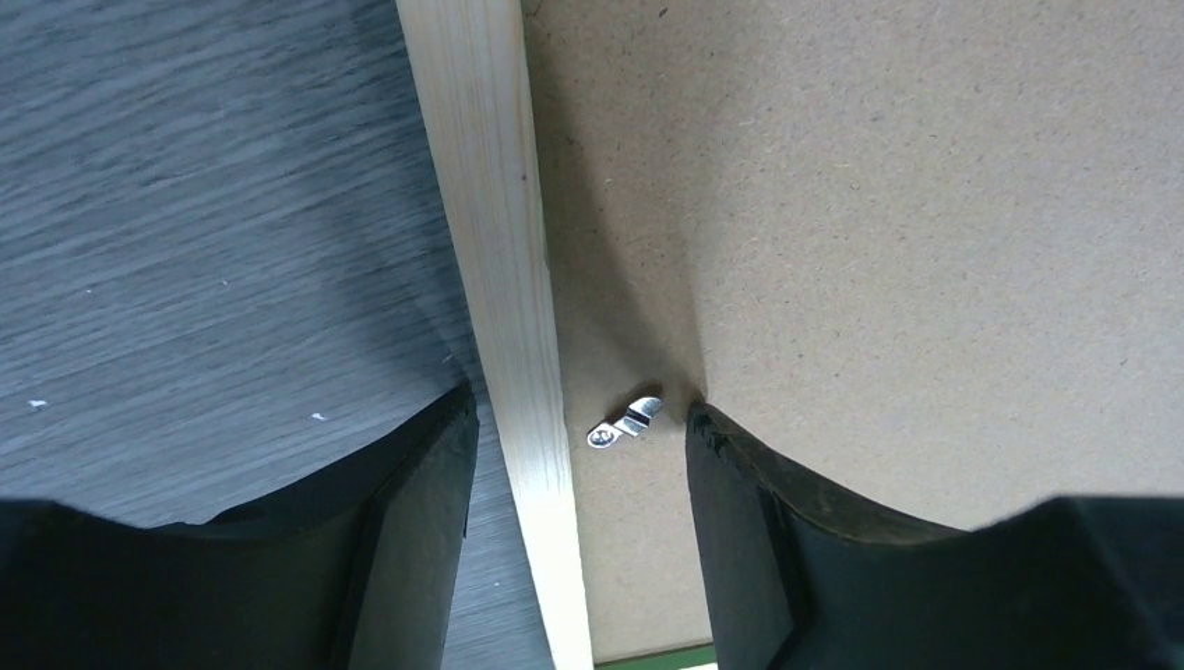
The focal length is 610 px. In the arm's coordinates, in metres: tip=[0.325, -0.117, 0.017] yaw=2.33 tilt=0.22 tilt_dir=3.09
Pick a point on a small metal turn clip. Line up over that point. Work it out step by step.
Small metal turn clip: at (622, 422)
Spot straight below the gripper: (577, 406)
Gap right in the picture ~ 0.012 m
Gap up in the picture ~ -0.008 m
Picture right, in the arm's axes = (cos(yaw), sin(yaw)) = (cos(2.33), sin(2.33)) = (-0.688, 0.725)
Picture up, in the arm's axes = (-sin(yaw), cos(yaw)) = (-0.725, -0.688)
Move = gap right * picture right + gap up * picture up = 0.012 * (-0.688, 0.725) + (-0.008) * (-0.725, -0.688) = (-0.002, 0.014) m
Goal = tip + move = (0.325, -0.117) + (-0.002, 0.014) = (0.323, -0.103) m
Distance to move = sqrt((-0.002)**2 + 0.014**2) = 0.014 m
Lined up before moving (within 0.02 m)? 0.014 < 0.02, so yes
